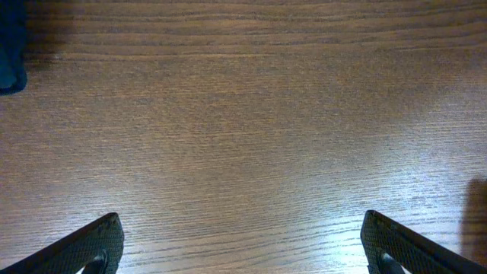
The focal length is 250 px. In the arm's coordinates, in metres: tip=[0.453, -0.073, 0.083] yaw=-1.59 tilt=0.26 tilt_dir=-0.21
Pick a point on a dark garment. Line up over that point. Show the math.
Dark garment: pixel (16, 81)
Spot straight below the gripper: (237, 158)
Offset right in the picture ≈ -0.124 m
Offset up in the picture ≈ 0.055 m
Picture right, in the arm's axes = (cos(yaw), sin(yaw)) = (cos(-1.59), sin(-1.59)) = (-0.019, -1.000)
Picture up, in the arm's axes = (-sin(yaw), cos(yaw)) = (1.000, -0.019)
Move = offset right × picture right + offset up × picture up = -0.124 × (-0.019, -1.000) + 0.055 × (1.000, -0.019) = (0.057, 0.123) m
Goal = tip + move = (0.453, -0.073) + (0.057, 0.123) = (0.510, 0.050) m
Length of the move = √(0.057² + 0.123²) = 0.136 m
Lined up already (within 0.02 m)? 0.136 ≥ 0.02, so no
